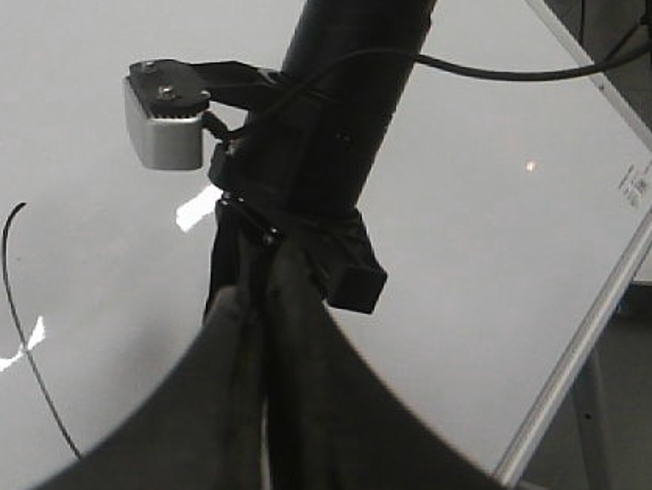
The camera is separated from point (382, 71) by 12.5 inches.
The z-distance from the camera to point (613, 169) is 28.4 inches.
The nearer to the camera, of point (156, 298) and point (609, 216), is point (156, 298).
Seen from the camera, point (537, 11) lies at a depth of 29.8 inches.
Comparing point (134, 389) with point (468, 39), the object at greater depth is point (468, 39).
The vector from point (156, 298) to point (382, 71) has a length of 7.9 inches.
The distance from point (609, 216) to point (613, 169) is 2.2 inches.
